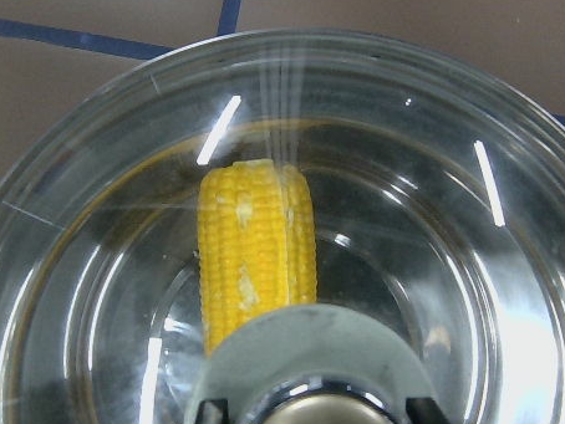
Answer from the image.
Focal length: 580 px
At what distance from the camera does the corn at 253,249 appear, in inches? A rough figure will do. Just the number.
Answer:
9
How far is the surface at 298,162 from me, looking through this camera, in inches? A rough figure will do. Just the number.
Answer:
9
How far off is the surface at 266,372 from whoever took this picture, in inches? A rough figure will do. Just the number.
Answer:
6
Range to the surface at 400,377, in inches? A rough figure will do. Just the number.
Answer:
6
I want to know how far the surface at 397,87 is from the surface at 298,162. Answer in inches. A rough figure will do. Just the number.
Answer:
2
